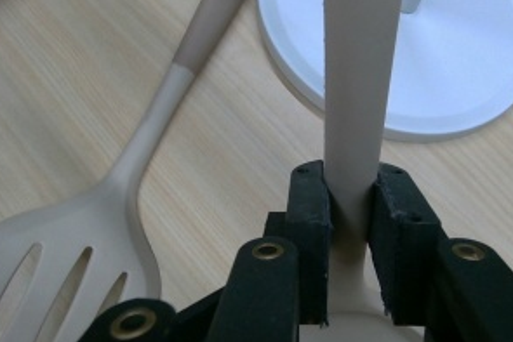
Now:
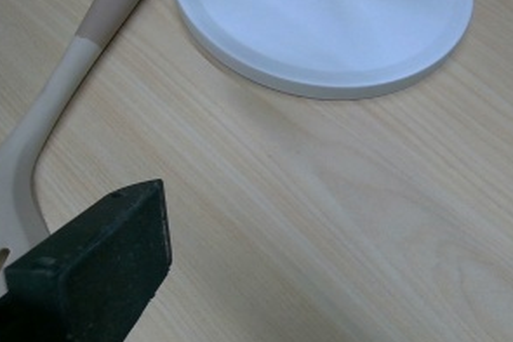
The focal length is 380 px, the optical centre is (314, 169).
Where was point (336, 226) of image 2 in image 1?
hidden
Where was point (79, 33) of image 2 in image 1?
[176, 61]
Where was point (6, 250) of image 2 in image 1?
[125, 274]
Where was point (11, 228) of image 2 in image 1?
[127, 253]
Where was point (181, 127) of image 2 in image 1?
[269, 160]
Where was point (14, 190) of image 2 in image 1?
[124, 214]
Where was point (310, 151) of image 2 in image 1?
hidden
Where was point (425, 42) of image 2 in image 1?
[492, 91]
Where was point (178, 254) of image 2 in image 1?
hidden
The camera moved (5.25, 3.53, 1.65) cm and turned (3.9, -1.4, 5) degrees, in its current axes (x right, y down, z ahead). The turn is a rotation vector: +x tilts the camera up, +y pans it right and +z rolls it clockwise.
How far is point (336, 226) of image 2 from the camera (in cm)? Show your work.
In image 1: hidden, so can't triangulate
Depth by eye ≈ 19.8 cm
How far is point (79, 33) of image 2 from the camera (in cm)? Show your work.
In image 1: (176, 61)
Lens distortion: small
Corrected for the turn = (176, 61) rotated by (-3.9, 1.4, -5) degrees = (181, 101)
Disparity in x = 181 − 79 = 102 px
Pixels from centre = 181 − 314 = -133 px
Depth = (focal length × move right − pixels from centre × move ahead) ÷ disparity = (380 × 5.25 − (-133) × 1.65) ÷ 102 = (1995 − (-219.45)) ÷ 102 = 2214.45 ÷ 102 = 21.7 cm
